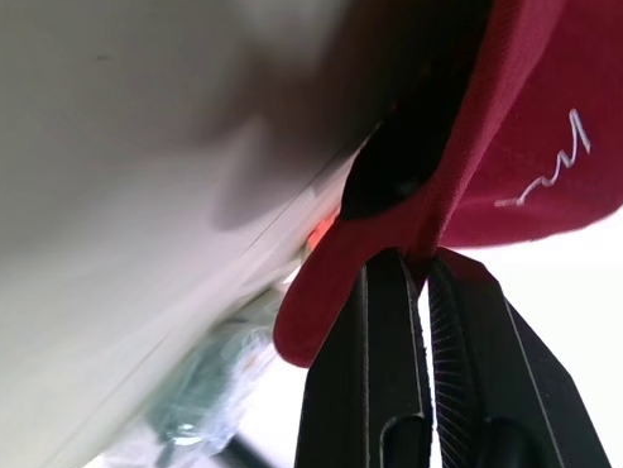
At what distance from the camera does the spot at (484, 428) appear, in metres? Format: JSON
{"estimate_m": 0.060}

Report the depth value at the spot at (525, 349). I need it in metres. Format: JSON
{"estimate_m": 0.066}

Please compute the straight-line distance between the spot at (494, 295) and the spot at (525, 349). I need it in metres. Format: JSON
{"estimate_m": 0.010}

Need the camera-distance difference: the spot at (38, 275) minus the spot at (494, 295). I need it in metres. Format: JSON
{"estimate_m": 0.026}

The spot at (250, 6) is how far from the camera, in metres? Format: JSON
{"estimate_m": 0.076}

